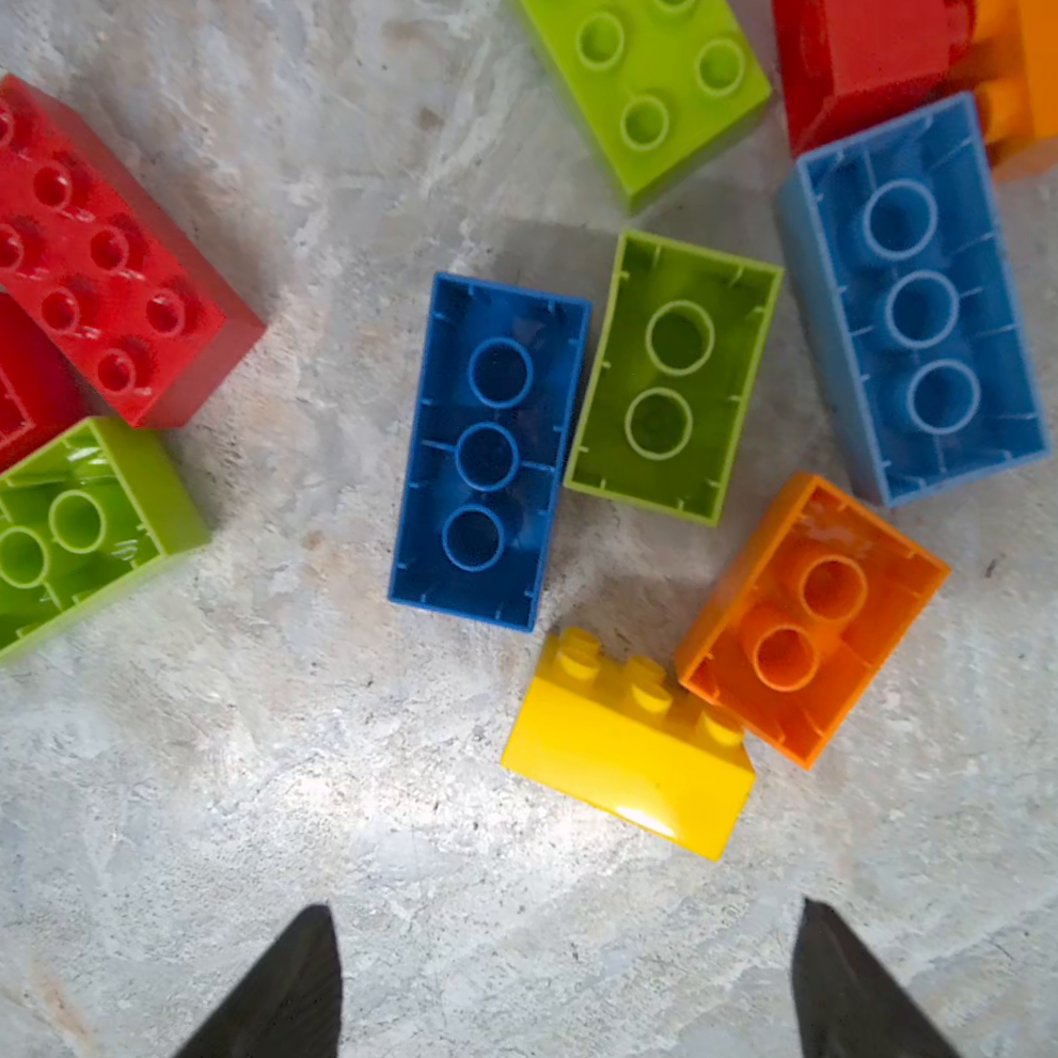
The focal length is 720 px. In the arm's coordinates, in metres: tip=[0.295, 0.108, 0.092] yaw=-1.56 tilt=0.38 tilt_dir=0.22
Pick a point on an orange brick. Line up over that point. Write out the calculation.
Orange brick: at (825, 587)
Going straight down, the gripper lands at: (582, 770)
Offset right in the picture: about 0.049 m
Offset up in the picture: about 0.033 m
Picture right, in the arm's axes = (cos(yaw), sin(yaw)) = (cos(-1.56), sin(-1.56)) = (0.011, -1.000)
Picture up, in the arm's axes = (-sin(yaw), cos(yaw)) = (1.000, 0.011)
Move = offset right * picture right + offset up * picture up = 0.049 * (0.011, -1.000) + 0.033 * (1.000, 0.011) = (0.034, -0.049) m
Goal = tip + move = (0.295, 0.108) + (0.034, -0.049) = (0.329, 0.059) m
Length of the move = sqrt(0.034^2 + (-0.049)^2) = 0.060 m
Lined up before moving (within 0.02 m)? 0.060 >= 0.02, so no
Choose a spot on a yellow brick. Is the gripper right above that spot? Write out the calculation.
Yellow brick: at (619, 739)
Going straight down, the gripper lands at: (582, 770)
Offset right in the picture: about 0.007 m
Offset up in the picture: about 0.006 m
Picture right, in the arm's axes = (cos(yaw), sin(yaw)) = (cos(-1.56), sin(-1.56)) = (0.011, -1.000)
Picture up, in the arm's axes = (-sin(yaw), cos(yaw)) = (1.000, 0.011)
Move = offset right * picture right + offset up * picture up = 0.007 * (0.011, -1.000) + 0.006 * (1.000, 0.011) = (0.006, -0.007) m
Goal = tip + move = (0.295, 0.108) + (0.006, -0.007) = (0.301, 0.101) m
Length of the move = sqrt(0.006^2 + (-0.007)^2) = 0.009 m
Lined up (within 0.02 m)? 0.009 < 0.02, so yes
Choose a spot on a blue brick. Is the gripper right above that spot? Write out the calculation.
Blue brick: at (889, 214)
Going straight down, the gripper lands at: (582, 770)
Offset right in the picture: about 0.057 m
Offset up in the picture: about 0.102 m
Picture right, in the arm's axes = (cos(yaw), sin(yaw)) = (cos(-1.56), sin(-1.56)) = (0.011, -1.000)
Picture up, in the arm's axes = (-sin(yaw), cos(yaw)) = (1.000, 0.011)
Move = offset right * picture right + offset up * picture up = 0.057 * (0.011, -1.000) + 0.102 * (1.000, 0.011) = (0.103, -0.056) m
Goal = tip + move = (0.295, 0.108) + (0.103, -0.056) = (0.398, 0.052) m
Length of the move = sqrt(0.103^2 + (-0.056)^2) = 0.117 m
Lined up (within 0.02 m)? 0.117 >= 0.02, so no
